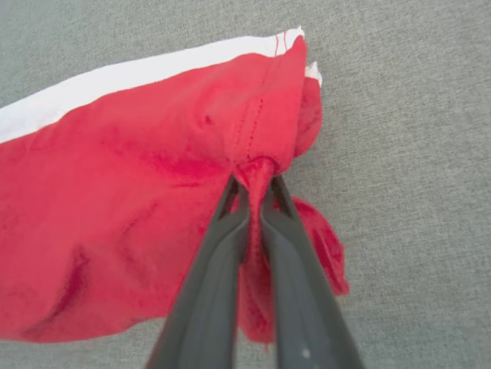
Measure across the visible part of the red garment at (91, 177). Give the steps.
Physical span: about 16.4 cm
Edge pixels: (91, 71), (91, 337)
Span in the image = 337 - 71 = 266 px
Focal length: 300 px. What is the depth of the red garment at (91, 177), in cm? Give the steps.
Depth = focal length * physical span / span in the image = 300 * 16.4 / 266 = 18.5 cm
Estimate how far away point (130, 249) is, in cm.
15.4
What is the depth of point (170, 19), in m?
0.209
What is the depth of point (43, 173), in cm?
18.7
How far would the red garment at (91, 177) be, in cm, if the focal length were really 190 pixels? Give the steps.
Depth = focal length * physical span / span in the image = 190 * 16.4 / 266 = 11.7 cm
